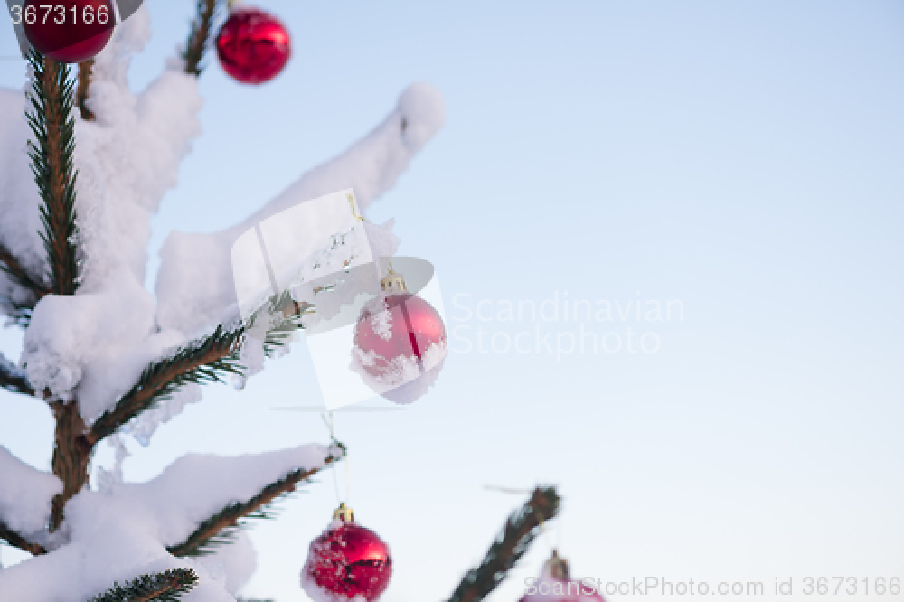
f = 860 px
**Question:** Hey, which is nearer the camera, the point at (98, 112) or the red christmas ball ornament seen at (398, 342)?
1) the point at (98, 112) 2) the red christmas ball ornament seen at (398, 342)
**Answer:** 2

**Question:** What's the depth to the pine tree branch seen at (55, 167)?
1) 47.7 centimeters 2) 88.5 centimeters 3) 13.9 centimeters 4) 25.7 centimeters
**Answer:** 1

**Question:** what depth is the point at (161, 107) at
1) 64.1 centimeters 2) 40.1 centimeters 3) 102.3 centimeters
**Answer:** 1

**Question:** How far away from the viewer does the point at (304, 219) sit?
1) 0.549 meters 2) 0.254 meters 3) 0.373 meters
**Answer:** 1

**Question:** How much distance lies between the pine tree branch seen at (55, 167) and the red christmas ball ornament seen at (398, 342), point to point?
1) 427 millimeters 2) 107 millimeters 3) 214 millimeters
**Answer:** 3

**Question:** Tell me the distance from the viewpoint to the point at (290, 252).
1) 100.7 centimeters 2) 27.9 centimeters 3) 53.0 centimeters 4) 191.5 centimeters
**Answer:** 3

